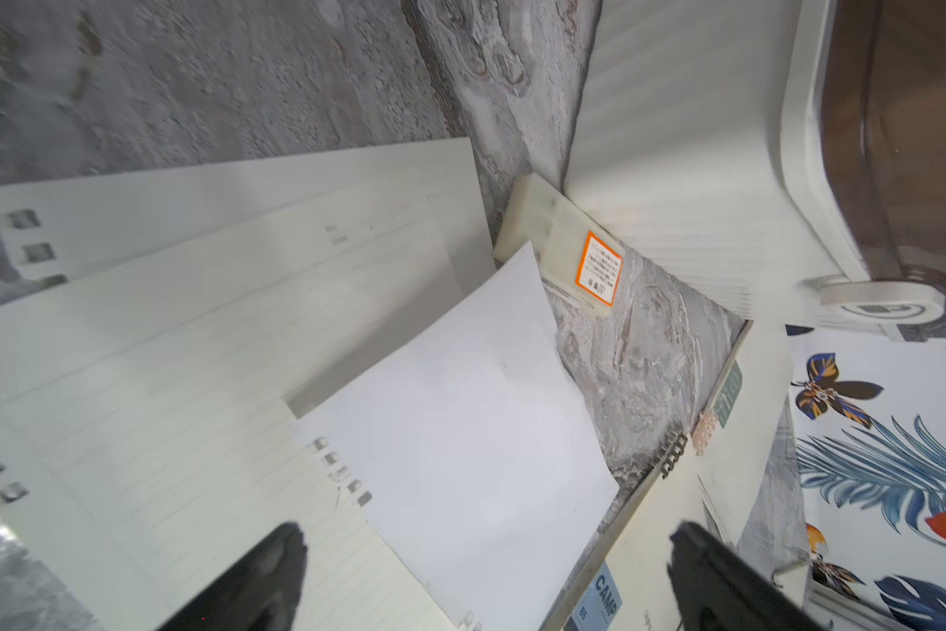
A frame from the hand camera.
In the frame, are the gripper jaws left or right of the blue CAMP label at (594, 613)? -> left
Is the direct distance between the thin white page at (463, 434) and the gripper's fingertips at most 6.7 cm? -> no
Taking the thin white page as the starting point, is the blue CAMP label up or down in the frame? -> down
